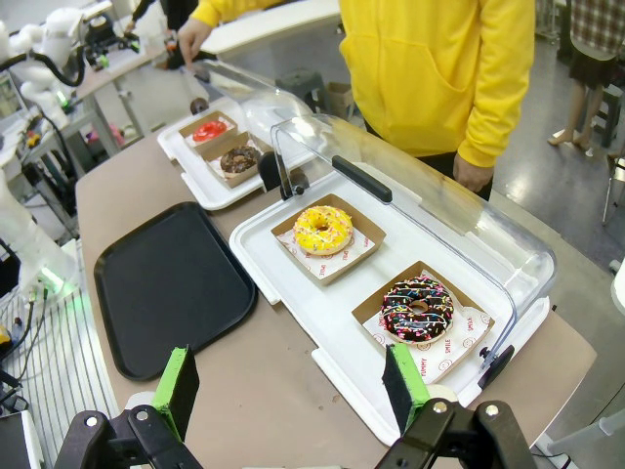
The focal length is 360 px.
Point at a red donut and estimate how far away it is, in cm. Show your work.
Position in the image: (209, 131)
Edge pixels: (192, 137), (226, 123)
Size in the image = √((226 - 192)² + (137 - 123)²) = 37 px
Actual size ≈ 10.3 cm
Depth = focal length · actual size / size in the image = 360 · 10.3 / 37 = 100.2 cm
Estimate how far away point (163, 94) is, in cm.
239.2
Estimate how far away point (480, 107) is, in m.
0.526
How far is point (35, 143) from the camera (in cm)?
128.9
